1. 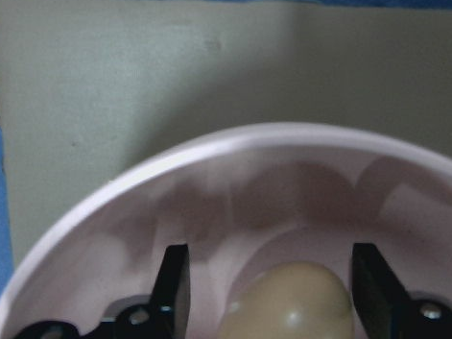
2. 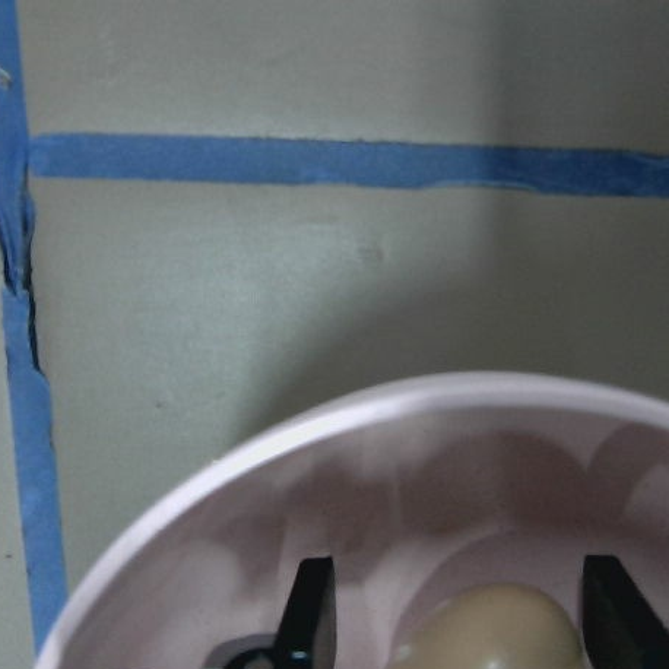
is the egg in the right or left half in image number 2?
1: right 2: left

1

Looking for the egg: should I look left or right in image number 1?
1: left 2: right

2

